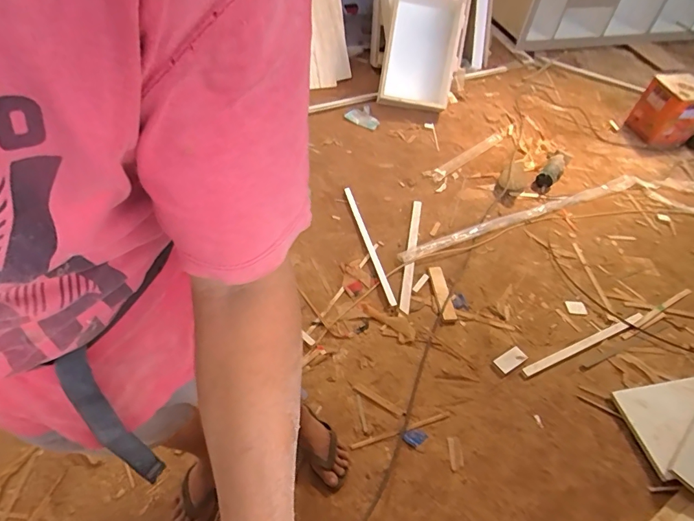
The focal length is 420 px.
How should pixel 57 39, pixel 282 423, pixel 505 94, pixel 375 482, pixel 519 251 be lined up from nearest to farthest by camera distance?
1. pixel 57 39
2. pixel 282 423
3. pixel 375 482
4. pixel 519 251
5. pixel 505 94

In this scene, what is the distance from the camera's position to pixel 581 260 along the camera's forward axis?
1560 millimetres

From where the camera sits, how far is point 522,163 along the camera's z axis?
190.9cm

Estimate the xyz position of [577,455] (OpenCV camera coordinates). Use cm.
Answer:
(60.3, 50.9, 107.4)

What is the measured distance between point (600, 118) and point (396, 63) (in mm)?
1083

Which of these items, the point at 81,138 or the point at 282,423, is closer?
the point at 81,138

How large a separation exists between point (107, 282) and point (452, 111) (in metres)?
2.028

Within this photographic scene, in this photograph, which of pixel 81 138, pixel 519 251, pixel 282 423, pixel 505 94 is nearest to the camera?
pixel 81 138

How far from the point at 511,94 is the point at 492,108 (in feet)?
0.717

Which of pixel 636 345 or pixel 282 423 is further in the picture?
pixel 636 345

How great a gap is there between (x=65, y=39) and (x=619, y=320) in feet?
5.313

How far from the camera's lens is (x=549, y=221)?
1695 mm

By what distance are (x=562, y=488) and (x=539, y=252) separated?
843 mm

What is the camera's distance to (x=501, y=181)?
5.859ft

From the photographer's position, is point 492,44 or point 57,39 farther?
point 492,44

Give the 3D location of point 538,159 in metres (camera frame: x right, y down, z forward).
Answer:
(0.878, -0.460, 1.931)

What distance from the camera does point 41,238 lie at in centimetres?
18.9

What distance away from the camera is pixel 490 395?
119.4 centimetres

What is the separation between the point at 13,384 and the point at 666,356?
5.342 ft

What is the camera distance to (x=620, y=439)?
111.5 cm

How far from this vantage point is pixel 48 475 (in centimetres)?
101.2

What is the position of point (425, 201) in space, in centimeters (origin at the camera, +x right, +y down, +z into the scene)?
(32.7, -24.1, 174.7)

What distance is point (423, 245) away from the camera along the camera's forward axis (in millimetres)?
1550
